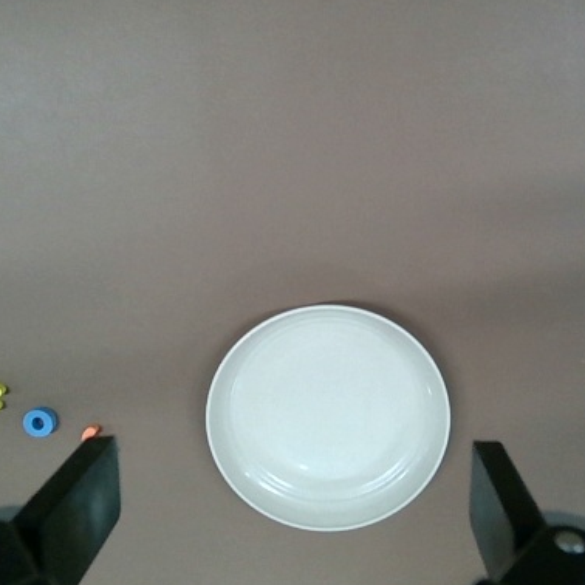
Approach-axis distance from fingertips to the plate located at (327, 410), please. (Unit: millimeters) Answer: 331mm
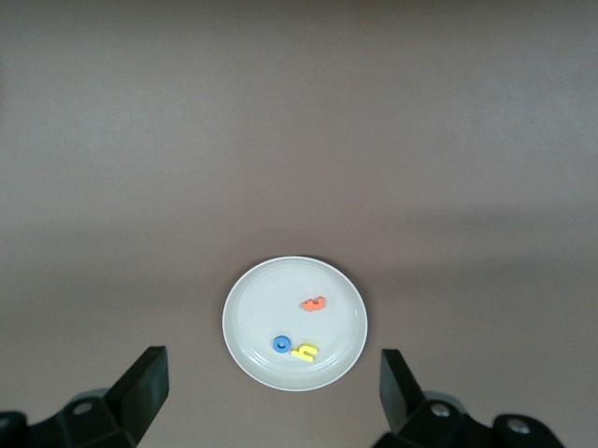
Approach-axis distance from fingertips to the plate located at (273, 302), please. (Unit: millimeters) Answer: 339mm
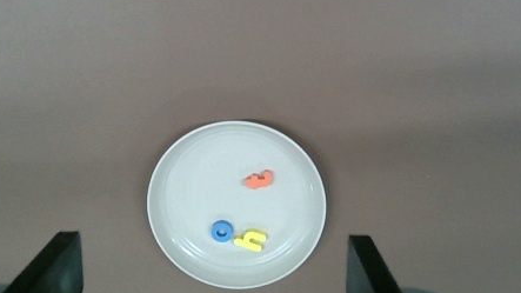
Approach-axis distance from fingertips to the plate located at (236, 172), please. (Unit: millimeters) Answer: 348mm
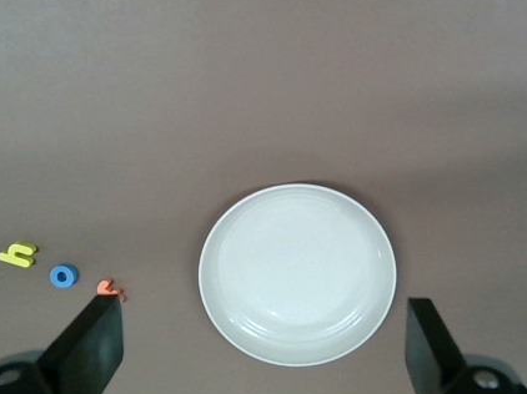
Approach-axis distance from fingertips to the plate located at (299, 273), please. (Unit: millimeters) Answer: 330mm
